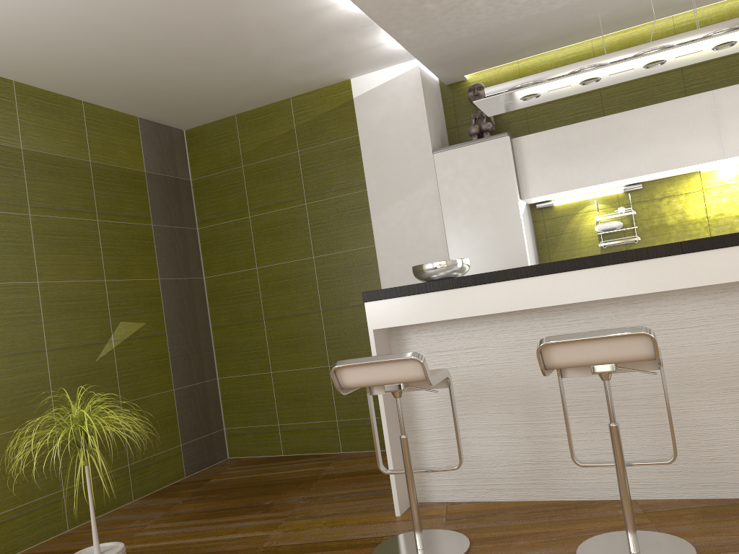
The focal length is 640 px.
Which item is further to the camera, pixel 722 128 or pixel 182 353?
pixel 182 353

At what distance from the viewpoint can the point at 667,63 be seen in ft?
9.93

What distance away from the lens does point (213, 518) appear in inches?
143

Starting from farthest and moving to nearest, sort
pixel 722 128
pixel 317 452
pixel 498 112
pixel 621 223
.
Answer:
pixel 317 452 > pixel 621 223 > pixel 722 128 > pixel 498 112

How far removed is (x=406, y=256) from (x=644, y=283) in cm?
208

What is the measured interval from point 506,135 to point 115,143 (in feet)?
9.12

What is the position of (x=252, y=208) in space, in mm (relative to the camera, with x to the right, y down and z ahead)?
(-931, -545, 5114)

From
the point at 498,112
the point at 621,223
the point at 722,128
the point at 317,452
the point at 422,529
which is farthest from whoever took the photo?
the point at 317,452

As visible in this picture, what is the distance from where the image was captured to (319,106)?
15.9 feet

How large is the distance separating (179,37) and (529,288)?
245 centimetres

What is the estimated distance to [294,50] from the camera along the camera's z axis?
410cm

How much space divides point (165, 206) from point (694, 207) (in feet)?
12.6

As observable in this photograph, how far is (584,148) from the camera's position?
4.22 meters

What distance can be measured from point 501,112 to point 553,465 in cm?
184

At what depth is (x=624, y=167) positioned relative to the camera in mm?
4125

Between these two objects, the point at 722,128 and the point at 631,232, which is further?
the point at 631,232

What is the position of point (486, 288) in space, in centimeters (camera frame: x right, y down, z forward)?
(55, 5, 300)

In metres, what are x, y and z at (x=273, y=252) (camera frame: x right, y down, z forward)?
(-0.76, -0.20, 5.04)

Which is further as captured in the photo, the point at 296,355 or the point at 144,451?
the point at 296,355

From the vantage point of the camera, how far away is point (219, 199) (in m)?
5.25

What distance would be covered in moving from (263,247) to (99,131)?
1.44 metres

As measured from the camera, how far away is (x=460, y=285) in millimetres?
3045

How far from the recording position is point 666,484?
9.48 feet
